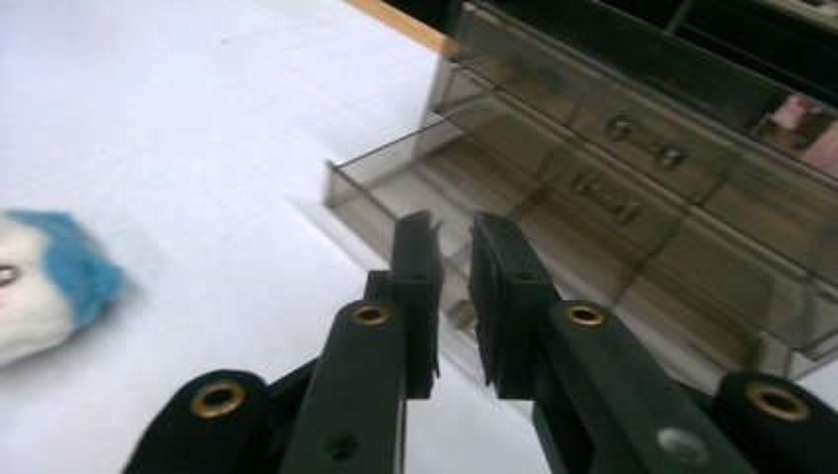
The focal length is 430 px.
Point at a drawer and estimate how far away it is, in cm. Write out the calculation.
Pixel: (665, 143)
Edges: (588, 101), (722, 177)
Span in pixels = √((722 − 588)² + (177 − 101)²) = 154 px
True span ≈ 6.6 cm
Depth = focal length × true span / span in pixels = 430 × 6.6 / 154 = 18.4 cm
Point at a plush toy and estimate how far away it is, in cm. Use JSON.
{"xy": [60, 279], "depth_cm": 14.4}
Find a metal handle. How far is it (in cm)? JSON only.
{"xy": [621, 131], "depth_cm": 19.9}
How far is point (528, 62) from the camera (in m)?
0.215
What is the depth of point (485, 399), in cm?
18.1
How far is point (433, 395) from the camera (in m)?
0.177
